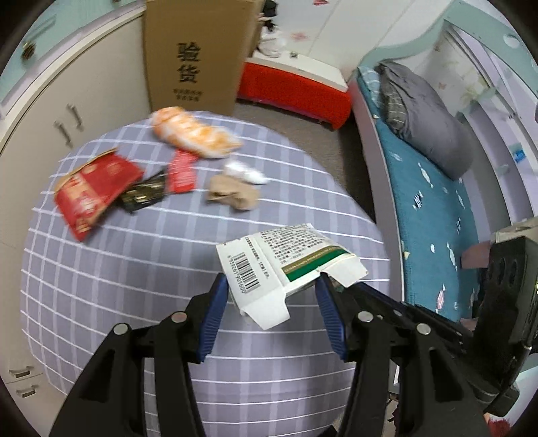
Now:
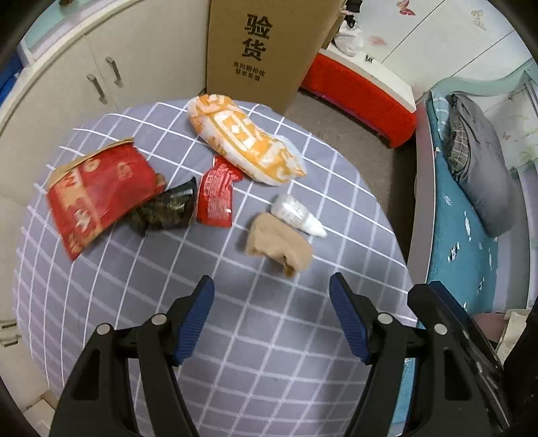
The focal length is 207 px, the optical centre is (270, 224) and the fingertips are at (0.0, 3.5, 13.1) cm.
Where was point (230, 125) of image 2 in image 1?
[180, 124]
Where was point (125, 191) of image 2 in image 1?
[118, 179]
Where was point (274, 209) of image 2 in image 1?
[224, 172]
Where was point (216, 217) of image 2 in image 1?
[183, 185]
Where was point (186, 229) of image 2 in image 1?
[163, 201]
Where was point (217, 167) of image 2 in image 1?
[178, 157]
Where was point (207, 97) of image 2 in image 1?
[162, 110]
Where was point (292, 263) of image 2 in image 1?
[241, 197]
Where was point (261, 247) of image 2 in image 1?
[216, 190]
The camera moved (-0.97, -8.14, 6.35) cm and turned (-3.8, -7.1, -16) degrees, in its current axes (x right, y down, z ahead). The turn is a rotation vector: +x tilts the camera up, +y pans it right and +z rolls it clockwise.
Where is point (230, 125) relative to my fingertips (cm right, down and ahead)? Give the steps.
Same point in image 1: (180, 124)
Lens distortion: too large to triangulate
Estimated depth ≈ 16.5 cm
Right of the camera ≈ -3.5 cm
Down from the camera ≈ -8.7 cm
Offset = (right, down, depth) − fingertips = (-3.5, -8.7, 16.5) − (0.0, 3.5, 13.1) = (-3.5, -12.2, 3.4) cm
Would the fingertips close on that exact spot? no
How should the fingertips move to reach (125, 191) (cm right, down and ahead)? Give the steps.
Same point in image 1: (118, 179)
Lens distortion: too large to triangulate
Estimated depth ≈ 14.1 cm
Right of the camera ≈ -12.2 cm
Down from the camera ≈ -2.8 cm
Offset = (right, down, depth) − fingertips = (-12.2, -2.8, 14.1) − (0.0, 3.5, 13.1) = (-12.2, -6.3, 1.0) cm
Would the fingertips close on that exact spot? no
